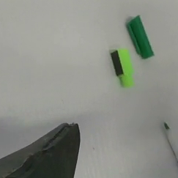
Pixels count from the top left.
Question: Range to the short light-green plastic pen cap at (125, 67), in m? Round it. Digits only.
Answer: 0.25

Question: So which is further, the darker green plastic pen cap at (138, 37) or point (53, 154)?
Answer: darker green plastic pen cap at (138, 37)

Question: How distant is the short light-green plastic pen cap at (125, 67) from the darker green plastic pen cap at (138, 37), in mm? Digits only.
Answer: 37

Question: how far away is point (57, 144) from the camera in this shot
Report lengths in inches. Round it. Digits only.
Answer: 5

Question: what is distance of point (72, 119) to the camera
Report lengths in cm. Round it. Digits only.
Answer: 23

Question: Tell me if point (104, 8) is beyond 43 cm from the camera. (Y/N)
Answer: N

